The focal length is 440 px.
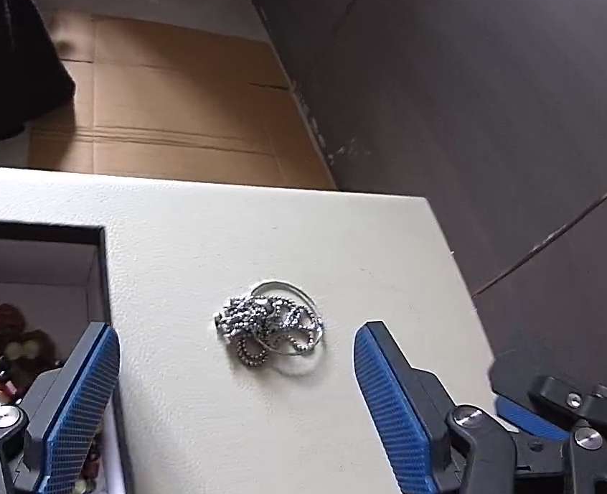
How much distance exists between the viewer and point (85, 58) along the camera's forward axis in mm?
875

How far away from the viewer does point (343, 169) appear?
1018mm

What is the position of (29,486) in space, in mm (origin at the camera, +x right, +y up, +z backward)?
(-45, -43, -57)

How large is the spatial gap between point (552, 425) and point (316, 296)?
175 mm

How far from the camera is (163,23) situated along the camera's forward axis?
3.563 ft

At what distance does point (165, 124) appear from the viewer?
0.89 m

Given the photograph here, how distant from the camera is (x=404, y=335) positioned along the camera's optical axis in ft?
0.98

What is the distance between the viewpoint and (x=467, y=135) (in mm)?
727

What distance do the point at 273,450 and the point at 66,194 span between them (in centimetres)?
18.4

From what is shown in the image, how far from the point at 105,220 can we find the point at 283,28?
1.17 m

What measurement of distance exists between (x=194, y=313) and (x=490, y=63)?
681mm

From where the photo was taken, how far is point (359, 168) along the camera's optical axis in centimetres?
97.3

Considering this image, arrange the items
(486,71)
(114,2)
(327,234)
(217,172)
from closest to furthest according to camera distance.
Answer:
(327,234)
(486,71)
(217,172)
(114,2)

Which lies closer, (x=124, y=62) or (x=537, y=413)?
(x=537, y=413)

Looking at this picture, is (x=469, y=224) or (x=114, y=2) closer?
(x=469, y=224)

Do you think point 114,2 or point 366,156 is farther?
point 114,2

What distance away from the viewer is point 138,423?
0.19 m

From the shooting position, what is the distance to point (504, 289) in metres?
0.67

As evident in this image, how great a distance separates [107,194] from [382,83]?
78.5 centimetres

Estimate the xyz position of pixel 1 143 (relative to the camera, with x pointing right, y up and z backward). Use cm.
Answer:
(-55.4, 18.5, -66.0)

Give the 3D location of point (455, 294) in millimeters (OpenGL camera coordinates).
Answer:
(126, -39, -346)

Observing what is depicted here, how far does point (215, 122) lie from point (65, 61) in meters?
0.39

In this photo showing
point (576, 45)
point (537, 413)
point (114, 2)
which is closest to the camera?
point (537, 413)
